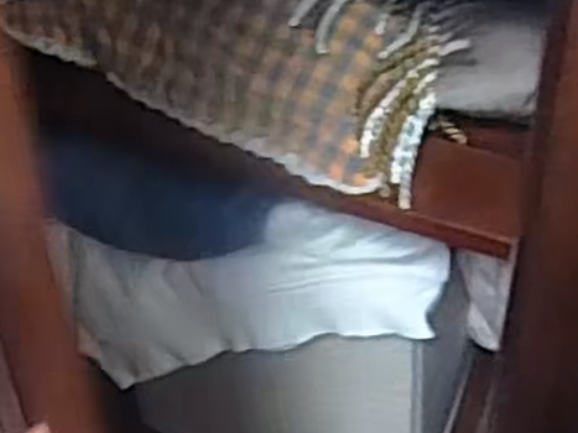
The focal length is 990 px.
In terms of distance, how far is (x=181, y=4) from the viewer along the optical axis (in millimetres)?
688

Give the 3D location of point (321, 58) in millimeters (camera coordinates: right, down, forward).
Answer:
(21, -103, 650)

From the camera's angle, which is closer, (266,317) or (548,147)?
(548,147)

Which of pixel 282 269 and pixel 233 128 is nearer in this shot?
pixel 233 128

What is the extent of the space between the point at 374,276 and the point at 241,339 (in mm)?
113

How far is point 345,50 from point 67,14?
8.37 inches

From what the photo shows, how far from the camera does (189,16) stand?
683 millimetres

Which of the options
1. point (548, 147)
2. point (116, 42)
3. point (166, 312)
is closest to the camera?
point (548, 147)

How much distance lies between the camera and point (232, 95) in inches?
26.04

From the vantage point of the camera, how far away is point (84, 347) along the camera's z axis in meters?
0.84

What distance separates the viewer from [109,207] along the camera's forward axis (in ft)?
2.46

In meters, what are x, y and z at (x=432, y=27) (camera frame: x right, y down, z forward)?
(0.095, -0.126, 0.667)

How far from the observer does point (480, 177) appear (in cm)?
64.7

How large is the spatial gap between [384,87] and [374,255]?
156 millimetres

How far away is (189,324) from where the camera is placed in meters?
0.78

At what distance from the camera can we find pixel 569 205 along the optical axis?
513 millimetres

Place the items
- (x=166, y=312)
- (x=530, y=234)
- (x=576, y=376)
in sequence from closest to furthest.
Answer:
(x=530, y=234) < (x=576, y=376) < (x=166, y=312)

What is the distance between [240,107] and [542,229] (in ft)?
0.72

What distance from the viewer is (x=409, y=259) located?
739 millimetres

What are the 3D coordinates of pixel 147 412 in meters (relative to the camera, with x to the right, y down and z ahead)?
(-0.142, 0.197, 1.002)

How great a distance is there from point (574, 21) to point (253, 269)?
36.5cm

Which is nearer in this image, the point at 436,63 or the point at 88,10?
the point at 436,63

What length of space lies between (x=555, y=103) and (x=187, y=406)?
23.99 inches
